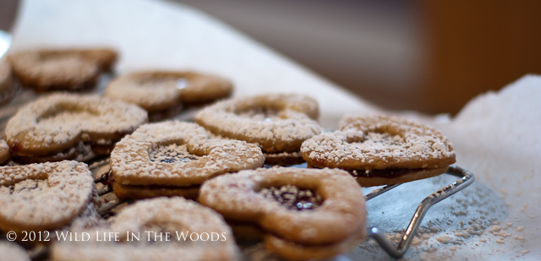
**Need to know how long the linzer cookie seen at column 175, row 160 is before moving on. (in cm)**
I'd put the linzer cookie seen at column 175, row 160 at 6.0 cm.

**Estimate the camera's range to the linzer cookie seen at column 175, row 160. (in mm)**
227 mm or so.

